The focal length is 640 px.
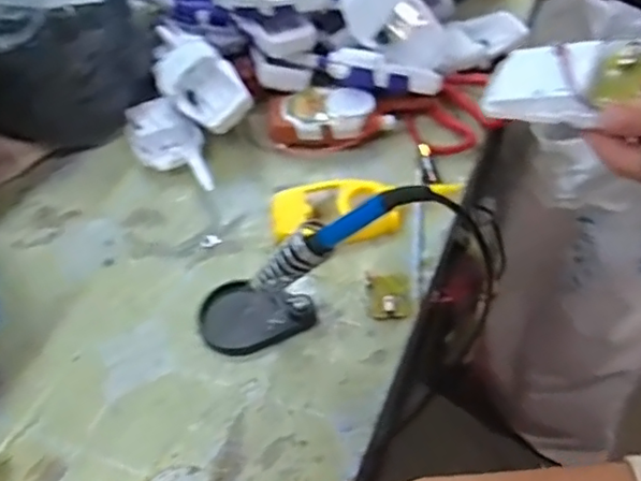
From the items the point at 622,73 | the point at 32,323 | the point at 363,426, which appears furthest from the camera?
the point at 32,323

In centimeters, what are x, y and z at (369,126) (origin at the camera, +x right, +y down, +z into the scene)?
(4.9, -10.7, 62.8)

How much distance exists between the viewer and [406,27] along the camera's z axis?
2.078 feet

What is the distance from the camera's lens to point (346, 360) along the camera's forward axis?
0.487 metres

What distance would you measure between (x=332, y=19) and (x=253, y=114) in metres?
0.128

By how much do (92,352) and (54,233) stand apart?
14.1 centimetres

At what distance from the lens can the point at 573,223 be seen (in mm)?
789

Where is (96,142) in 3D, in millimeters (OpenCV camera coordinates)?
(-223, -94, 667)

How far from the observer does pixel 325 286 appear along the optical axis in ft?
1.758

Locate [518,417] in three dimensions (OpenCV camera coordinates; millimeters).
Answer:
(343, 308, 1056)

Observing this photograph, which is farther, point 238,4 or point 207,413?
point 238,4

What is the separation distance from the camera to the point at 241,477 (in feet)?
1.430

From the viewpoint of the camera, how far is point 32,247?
58.8 cm

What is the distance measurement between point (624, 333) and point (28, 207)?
0.815 m

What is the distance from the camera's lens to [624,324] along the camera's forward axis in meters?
0.930

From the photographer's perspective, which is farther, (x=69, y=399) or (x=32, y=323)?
(x=32, y=323)

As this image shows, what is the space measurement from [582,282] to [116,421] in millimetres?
638

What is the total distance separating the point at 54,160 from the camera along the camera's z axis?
66.8cm

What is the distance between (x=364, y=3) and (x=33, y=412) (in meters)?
0.465

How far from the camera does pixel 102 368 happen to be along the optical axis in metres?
0.508

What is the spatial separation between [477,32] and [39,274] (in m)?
0.491

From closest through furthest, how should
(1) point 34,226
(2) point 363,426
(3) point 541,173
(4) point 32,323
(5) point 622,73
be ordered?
(5) point 622,73
(2) point 363,426
(4) point 32,323
(1) point 34,226
(3) point 541,173

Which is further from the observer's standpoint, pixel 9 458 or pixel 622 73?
pixel 9 458
